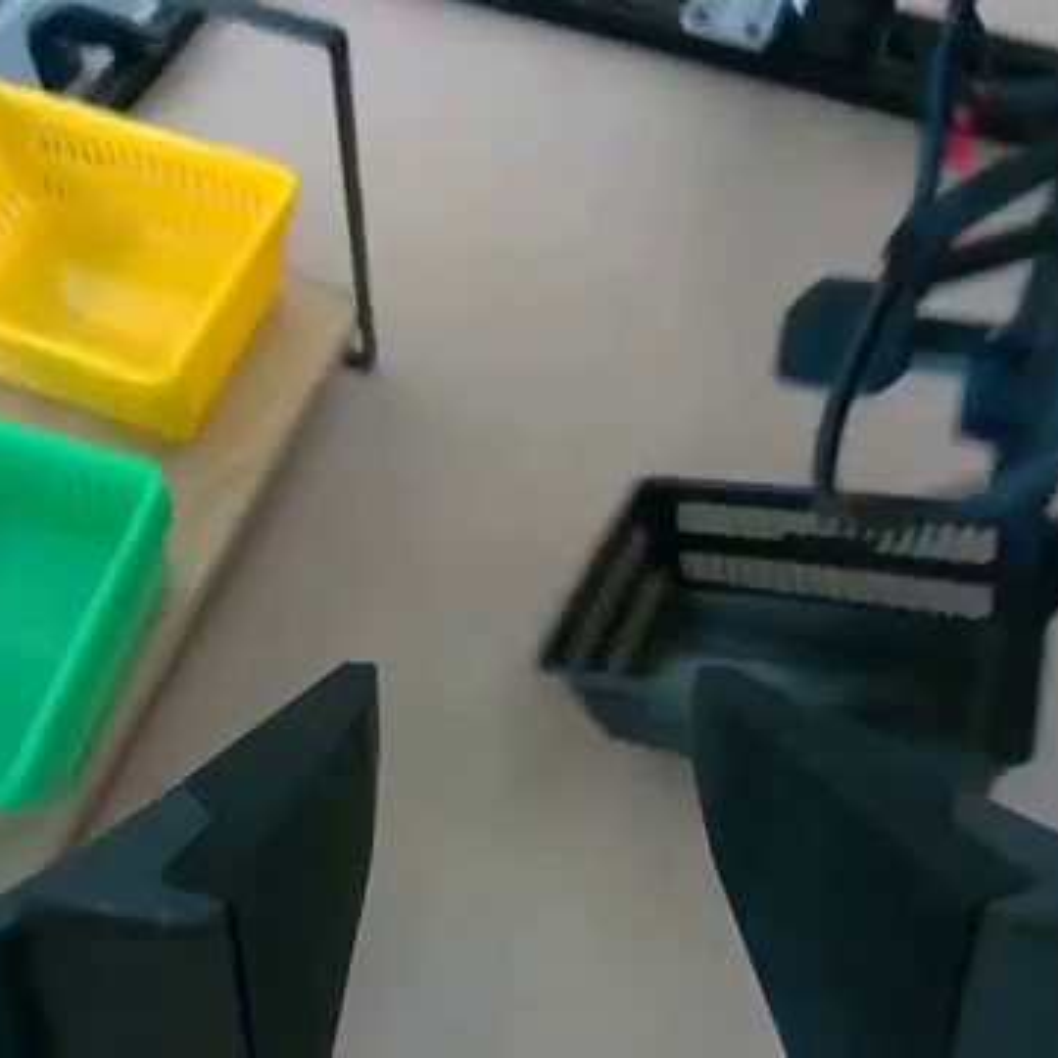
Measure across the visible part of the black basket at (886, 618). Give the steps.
Physical span ≈ 16.2 cm
Edge pixels: (570, 603), (1041, 650)
Span in pixels = √((1041 - 570)² + (650 - 603)²) = 473 px
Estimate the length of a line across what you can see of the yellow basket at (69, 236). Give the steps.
Physical span ≈ 11.6 cm
Edge pixels: (10, 381), (106, 113)
Span in pixels = √((106 - 10)² + (381 - 113)²) = 285 px
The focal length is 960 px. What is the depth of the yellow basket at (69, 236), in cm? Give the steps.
Depth = focal length × physical span / span in pixels = 960 × 11.6 / 285 = 39.1 cm
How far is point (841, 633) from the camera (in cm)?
37.8
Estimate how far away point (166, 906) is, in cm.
5.6
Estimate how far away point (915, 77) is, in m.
0.536
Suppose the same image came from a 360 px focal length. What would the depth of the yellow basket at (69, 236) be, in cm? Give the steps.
Depth = focal length × physical span / span in pixels = 360 × 11.6 / 285 = 14.7 cm
